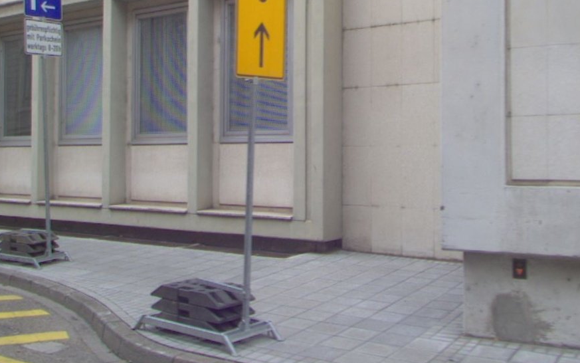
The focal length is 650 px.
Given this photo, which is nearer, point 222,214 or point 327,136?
point 327,136

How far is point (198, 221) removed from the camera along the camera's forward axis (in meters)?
10.1

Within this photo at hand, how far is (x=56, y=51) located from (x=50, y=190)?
4.40 metres

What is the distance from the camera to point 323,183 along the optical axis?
350 inches

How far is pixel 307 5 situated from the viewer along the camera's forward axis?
8923 mm

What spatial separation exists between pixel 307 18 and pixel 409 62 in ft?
4.99

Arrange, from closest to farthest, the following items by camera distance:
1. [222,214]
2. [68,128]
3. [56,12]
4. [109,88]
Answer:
[56,12] → [222,214] → [109,88] → [68,128]

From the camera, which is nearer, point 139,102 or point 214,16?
point 214,16

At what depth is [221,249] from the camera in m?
9.70

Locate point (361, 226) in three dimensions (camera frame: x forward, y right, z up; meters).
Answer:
(9.16, 0.99, -0.60)

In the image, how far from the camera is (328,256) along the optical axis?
889cm

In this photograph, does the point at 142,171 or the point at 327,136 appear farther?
the point at 142,171

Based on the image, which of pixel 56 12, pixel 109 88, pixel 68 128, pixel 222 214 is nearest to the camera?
pixel 56 12

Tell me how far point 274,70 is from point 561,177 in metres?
2.32

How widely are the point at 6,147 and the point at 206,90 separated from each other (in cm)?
546

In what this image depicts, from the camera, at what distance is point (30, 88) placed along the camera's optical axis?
46.2 feet

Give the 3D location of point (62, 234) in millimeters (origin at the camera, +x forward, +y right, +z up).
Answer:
(11406, -3958, -877)

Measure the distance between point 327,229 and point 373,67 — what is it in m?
2.25

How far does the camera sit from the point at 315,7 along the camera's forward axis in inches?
348

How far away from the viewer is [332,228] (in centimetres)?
909

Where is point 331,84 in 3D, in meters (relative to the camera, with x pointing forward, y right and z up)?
(8.96, 0.58, 1.29)

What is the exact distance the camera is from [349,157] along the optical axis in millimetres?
9236

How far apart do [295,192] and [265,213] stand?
69 centimetres
